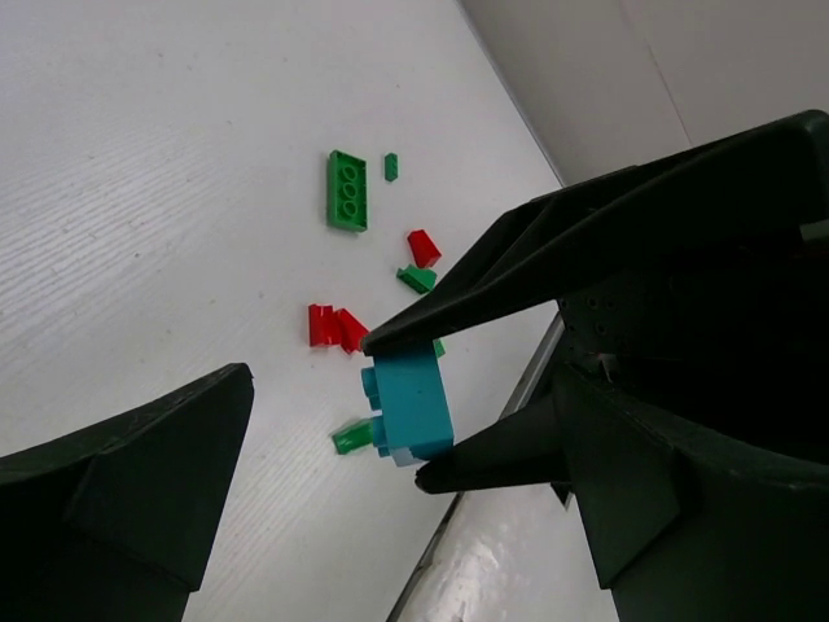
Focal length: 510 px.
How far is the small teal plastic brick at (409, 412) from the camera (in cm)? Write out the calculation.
Physical size ≈ 3.3 cm
Endpoints: (400, 356), (418, 462)
Size in pixels = √((418 - 400)² + (462 - 356)²) = 108 px
Depth = focal length · physical size / size in pixels = 510 · 3.3 / 108 = 15.6 cm
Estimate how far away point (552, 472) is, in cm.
14.9
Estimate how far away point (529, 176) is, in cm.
62.2
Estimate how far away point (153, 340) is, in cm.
30.7
